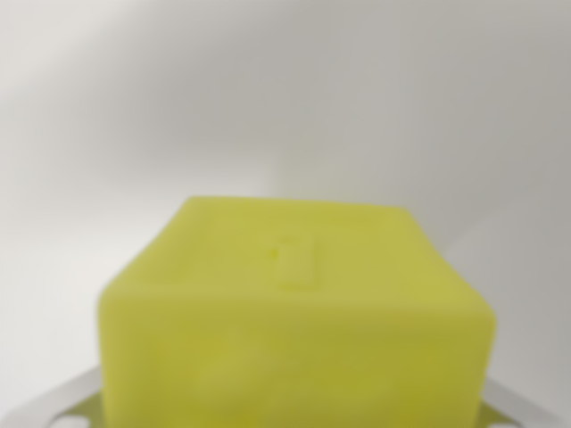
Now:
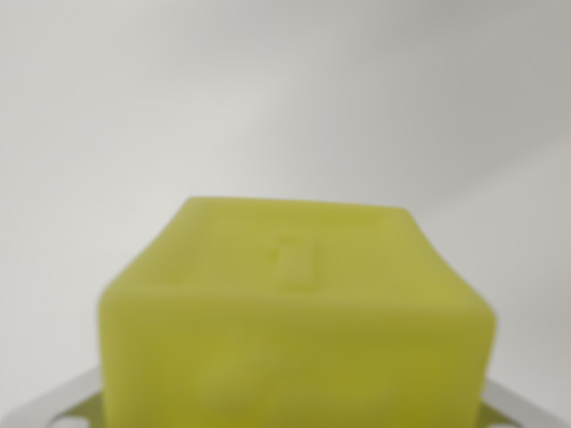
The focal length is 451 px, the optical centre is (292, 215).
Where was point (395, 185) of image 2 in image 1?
[520, 320]
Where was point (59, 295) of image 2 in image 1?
out of view
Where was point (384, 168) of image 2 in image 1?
[496, 285]
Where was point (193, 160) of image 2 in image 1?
[59, 270]
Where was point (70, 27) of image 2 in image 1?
out of view
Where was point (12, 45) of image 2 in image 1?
out of view
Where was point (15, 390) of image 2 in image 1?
out of view
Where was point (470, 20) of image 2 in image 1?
out of view
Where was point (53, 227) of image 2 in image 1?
out of view
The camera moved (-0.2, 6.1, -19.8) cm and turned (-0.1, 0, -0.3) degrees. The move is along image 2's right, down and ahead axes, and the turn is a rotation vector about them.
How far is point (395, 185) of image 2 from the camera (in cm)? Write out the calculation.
In image 1: (520, 320)
Lens distortion: small
With the camera's turn undone = (520, 320) rotated by (0.1, 0, 0.3) degrees = (519, 320)
Disparity in y = 320 - 185 = 135 px
Pixels from centre = 320 - 215 = 105 px
Depth = (focal length · move down - pixels from centre · move ahead) / disparity = (451 · 6.1 - 105 · (-19.8)) / 135 = (2751.1 - (-2079)) / 135 = 4830.1 / 135 = 35.8 cm
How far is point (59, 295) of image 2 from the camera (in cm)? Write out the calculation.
In image 1: out of view, so can't triangulate
Estimated depth ≈ 38.9 cm
